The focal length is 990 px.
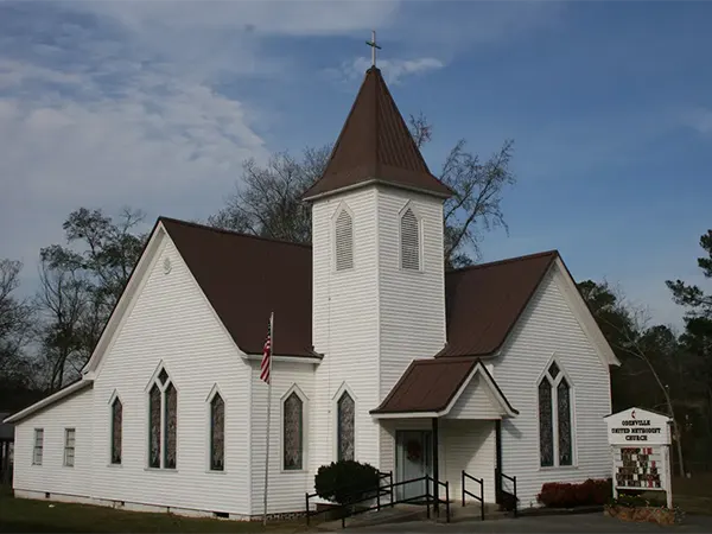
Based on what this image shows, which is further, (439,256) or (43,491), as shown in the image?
(43,491)

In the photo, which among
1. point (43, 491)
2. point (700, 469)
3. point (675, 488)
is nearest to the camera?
point (43, 491)

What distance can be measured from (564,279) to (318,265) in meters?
7.47

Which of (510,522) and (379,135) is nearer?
(510,522)

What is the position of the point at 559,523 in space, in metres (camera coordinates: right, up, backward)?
(4.89, -6.17, -23.80)

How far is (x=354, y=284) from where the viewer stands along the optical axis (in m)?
27.2

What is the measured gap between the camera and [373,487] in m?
25.0

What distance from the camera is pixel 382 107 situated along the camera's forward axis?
95.9 ft

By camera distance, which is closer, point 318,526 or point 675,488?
point 318,526

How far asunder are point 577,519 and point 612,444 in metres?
2.19

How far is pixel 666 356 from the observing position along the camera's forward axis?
71.6m

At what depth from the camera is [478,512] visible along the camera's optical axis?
25.1m

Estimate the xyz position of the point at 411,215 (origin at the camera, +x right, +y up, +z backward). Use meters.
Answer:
(1.55, 1.45, -27.88)

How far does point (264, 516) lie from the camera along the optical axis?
25.1m

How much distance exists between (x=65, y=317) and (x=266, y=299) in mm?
41333

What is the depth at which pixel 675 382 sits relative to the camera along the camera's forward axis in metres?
70.6

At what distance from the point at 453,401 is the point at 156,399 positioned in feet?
33.6

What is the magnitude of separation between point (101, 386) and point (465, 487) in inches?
506

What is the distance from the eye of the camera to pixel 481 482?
24891 mm

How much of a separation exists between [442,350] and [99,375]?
472 inches

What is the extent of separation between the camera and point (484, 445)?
86.6 ft

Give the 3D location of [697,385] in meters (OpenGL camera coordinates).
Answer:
(24.08, -8.34, -69.94)

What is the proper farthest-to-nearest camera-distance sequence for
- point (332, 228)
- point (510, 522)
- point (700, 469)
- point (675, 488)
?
point (700, 469) > point (675, 488) > point (332, 228) > point (510, 522)
